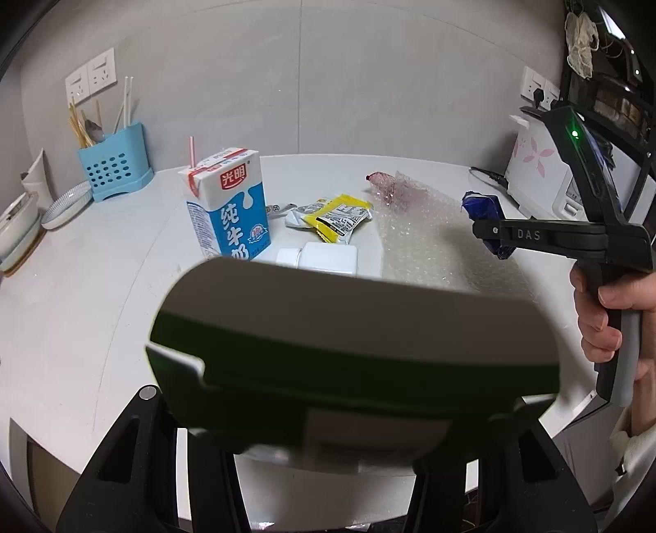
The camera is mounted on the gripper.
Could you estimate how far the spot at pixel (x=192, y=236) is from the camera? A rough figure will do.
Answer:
11 inches or so.
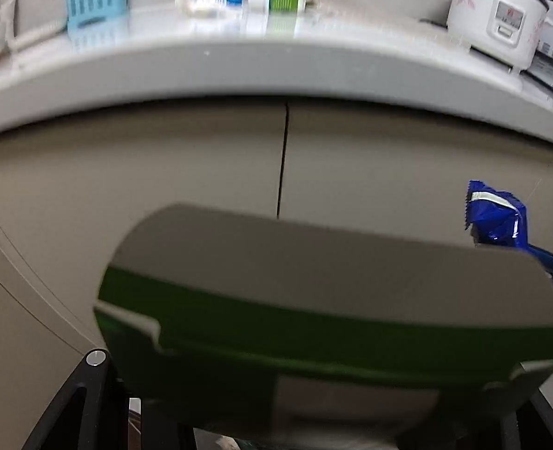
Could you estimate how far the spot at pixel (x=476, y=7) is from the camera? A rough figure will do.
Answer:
14 inches or so.
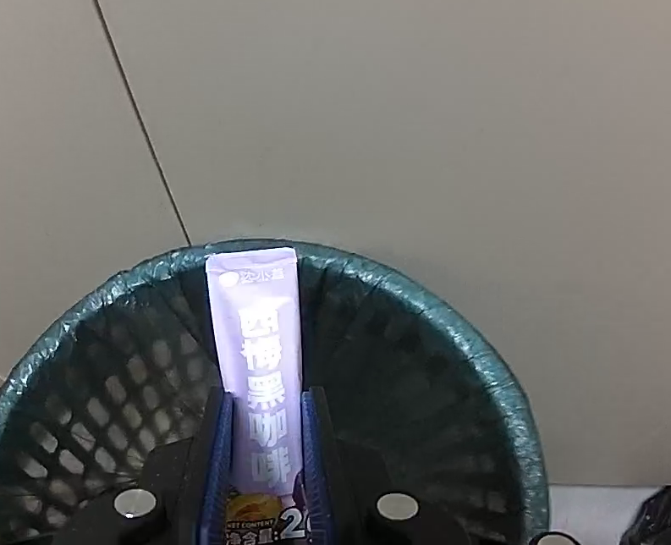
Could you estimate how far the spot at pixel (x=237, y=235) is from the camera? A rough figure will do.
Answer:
11 inches or so.
